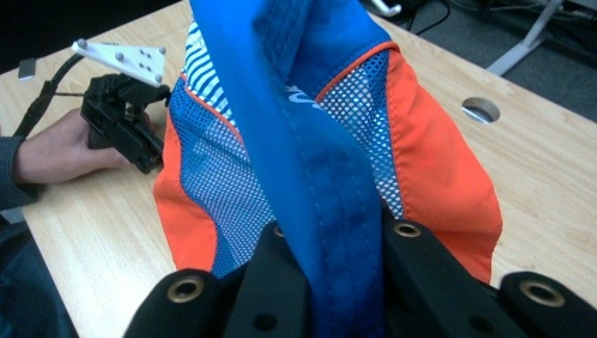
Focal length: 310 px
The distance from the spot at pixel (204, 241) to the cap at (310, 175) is eight centimetres.
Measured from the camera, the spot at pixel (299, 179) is seven centimetres away.
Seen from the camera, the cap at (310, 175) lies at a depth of seven centimetres.
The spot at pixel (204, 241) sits thirteen centimetres from the camera.
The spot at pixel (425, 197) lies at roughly ten centimetres from the camera.
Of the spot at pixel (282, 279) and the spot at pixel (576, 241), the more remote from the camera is the spot at pixel (576, 241).
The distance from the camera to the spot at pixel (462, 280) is six centimetres.
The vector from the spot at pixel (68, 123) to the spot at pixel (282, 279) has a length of thirty-seven centimetres.
